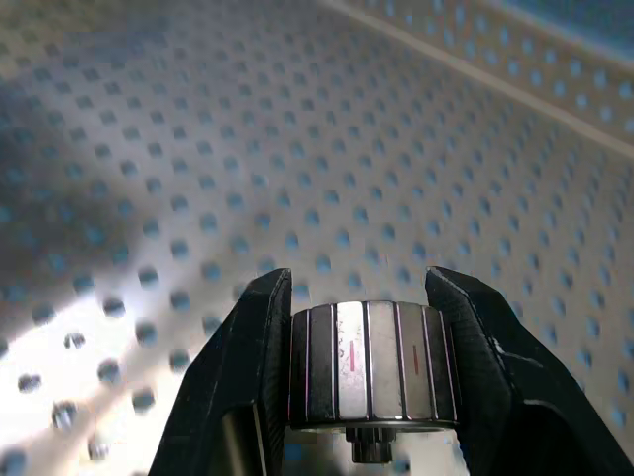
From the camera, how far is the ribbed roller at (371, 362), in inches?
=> 2.8 in
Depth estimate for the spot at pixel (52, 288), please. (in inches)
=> 5.2 in
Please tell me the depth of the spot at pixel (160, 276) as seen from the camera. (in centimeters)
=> 14.2 cm
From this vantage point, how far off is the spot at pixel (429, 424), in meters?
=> 0.068 m
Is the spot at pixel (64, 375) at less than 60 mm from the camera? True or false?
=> false
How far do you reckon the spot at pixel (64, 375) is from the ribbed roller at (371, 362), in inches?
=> 4.0 in
